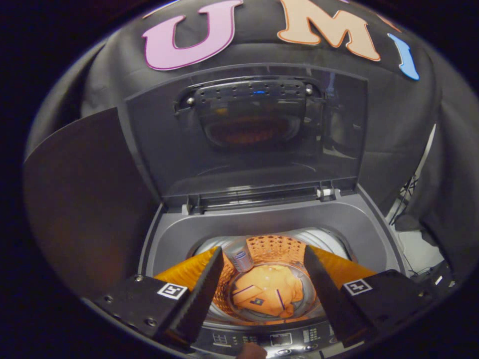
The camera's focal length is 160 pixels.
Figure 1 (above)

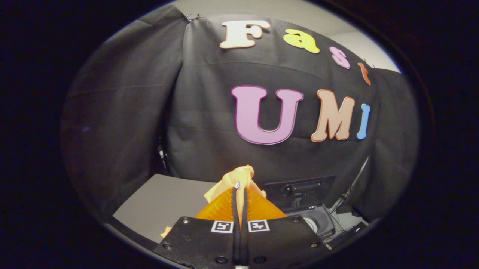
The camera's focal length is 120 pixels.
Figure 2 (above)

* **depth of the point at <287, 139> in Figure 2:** 56.2cm
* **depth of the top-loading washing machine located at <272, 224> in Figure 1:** 26.6cm
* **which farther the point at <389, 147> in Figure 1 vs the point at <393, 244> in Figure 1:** the point at <389, 147> in Figure 1
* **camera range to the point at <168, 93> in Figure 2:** 44.3cm
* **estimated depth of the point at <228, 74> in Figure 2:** 47.2cm
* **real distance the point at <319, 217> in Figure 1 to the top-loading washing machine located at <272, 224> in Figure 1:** 8.6cm
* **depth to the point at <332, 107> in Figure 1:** 17.1cm
